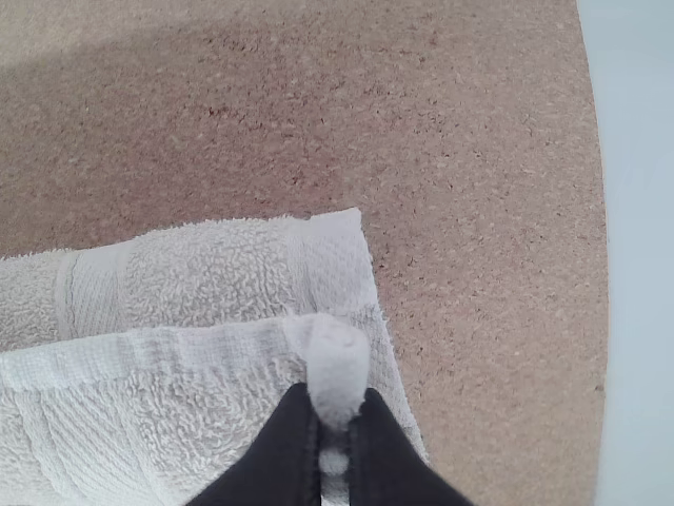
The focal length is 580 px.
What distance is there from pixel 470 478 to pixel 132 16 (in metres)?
0.199

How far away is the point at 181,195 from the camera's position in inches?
6.98

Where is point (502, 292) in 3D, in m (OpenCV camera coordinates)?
(0.050, 0.008, 0.180)

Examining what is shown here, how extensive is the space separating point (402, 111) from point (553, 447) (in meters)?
0.125

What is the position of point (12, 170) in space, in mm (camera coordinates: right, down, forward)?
(-121, -35, 176)

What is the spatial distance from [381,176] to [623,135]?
91mm

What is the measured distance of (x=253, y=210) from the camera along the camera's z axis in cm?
17.8

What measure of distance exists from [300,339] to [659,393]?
0.156 m

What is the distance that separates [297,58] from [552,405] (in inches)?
5.62

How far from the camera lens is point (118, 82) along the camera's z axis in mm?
176

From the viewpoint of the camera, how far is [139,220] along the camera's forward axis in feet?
0.582

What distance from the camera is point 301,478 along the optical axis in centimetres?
6.2

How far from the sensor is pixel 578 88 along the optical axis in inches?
7.05

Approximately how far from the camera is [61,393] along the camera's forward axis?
10.3cm

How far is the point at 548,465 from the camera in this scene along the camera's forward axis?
182mm

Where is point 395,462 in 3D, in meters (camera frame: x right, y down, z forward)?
(0.006, 0.022, 0.063)

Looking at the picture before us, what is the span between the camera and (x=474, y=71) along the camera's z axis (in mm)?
178

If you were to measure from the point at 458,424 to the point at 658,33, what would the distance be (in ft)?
0.558
